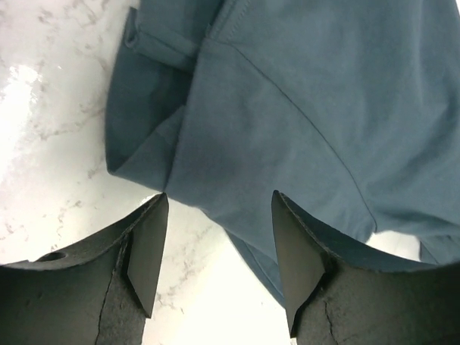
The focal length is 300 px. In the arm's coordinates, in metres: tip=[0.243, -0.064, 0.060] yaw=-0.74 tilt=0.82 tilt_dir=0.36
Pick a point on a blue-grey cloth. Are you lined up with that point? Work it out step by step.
Blue-grey cloth: pixel (312, 91)
Going straight down, the gripper lands at: (200, 190)
Gap right in the image ≈ 0.074 m
Gap up in the image ≈ 0.057 m
Image right, in the arm's axes = (cos(yaw), sin(yaw)) = (cos(-0.74), sin(-0.74)) = (0.738, -0.674)
Image up, in the arm's axes = (-sin(yaw), cos(yaw)) = (0.674, 0.738)
Move = gap right × image right + gap up × image up = 0.074 × (0.738, -0.674) + 0.057 × (0.674, 0.738) = (0.093, -0.008) m
Target = tip + move = (0.243, -0.064) + (0.093, -0.008) = (0.336, -0.072) m
Distance to move = √(0.093² + (-0.008)²) = 0.093 m
Lined up (within 0.02 m)? 0.093 ≥ 0.02, so no
